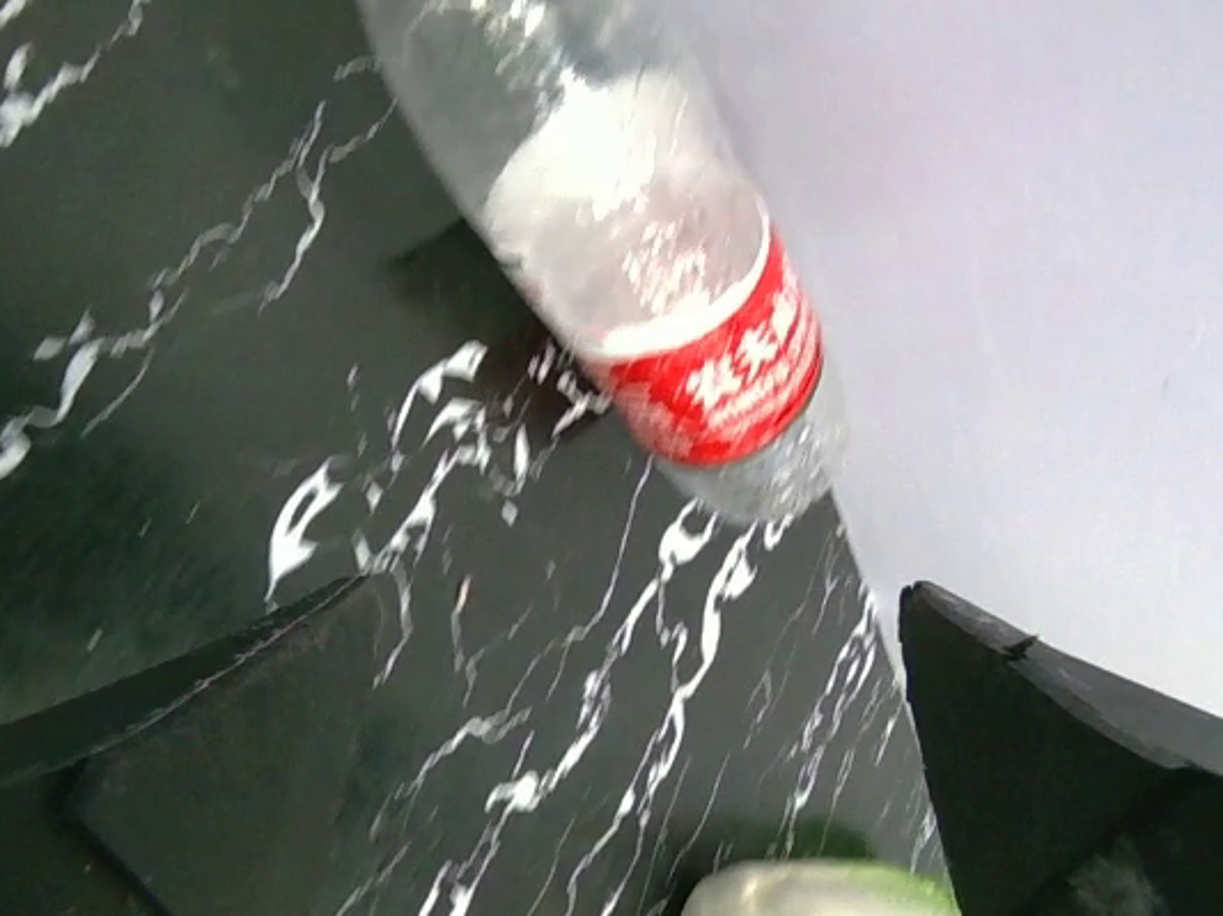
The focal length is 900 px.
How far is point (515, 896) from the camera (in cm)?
27.2
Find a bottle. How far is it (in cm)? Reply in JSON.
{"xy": [540, 74], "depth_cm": 18.8}
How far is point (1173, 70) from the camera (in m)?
0.226
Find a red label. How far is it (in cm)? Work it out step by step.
Position in the image: (703, 402)
Edge pixels: (634, 430), (811, 312)
Apparent size = sqrt((811 - 634)^2 + (430 - 312)^2) = 213 px
Actual size ≈ 6.0 cm
Distance from the camera = focal length * actual size / apparent size = 900 * 6.0 / 213 = 25.4 cm
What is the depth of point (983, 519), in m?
0.389
